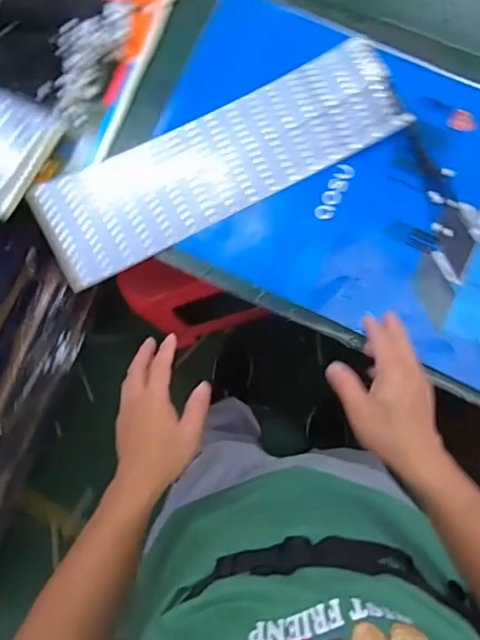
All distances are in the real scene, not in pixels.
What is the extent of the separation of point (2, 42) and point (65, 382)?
2.746ft

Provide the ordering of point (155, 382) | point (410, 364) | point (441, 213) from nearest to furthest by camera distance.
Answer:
point (410, 364)
point (155, 382)
point (441, 213)

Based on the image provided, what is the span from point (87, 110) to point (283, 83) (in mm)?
250

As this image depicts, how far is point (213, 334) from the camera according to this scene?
48.55 inches

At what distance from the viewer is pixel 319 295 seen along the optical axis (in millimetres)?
575

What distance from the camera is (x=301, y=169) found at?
57.9 centimetres

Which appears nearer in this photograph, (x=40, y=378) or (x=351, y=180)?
(x=351, y=180)

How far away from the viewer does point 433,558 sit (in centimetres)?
40.9

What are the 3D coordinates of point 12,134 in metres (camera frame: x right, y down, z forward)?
(-0.284, -0.234, 0.603)

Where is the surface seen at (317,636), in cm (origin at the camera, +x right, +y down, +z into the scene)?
(4.5, 17.7, 28.6)

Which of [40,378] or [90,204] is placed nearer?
[90,204]

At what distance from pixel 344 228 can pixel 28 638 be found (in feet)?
1.570

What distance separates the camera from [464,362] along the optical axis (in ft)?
1.780

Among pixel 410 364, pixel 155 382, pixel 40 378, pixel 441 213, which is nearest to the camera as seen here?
pixel 410 364

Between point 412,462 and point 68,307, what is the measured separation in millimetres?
812

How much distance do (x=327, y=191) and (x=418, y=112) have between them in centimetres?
15.2

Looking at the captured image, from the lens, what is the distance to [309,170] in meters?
0.579

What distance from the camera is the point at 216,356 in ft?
4.101

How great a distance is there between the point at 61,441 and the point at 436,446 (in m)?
1.077

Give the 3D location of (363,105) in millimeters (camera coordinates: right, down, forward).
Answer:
(149, -260, 557)

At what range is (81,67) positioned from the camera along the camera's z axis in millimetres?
584

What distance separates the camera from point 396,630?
268 mm

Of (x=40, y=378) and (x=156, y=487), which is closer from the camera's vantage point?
(x=156, y=487)
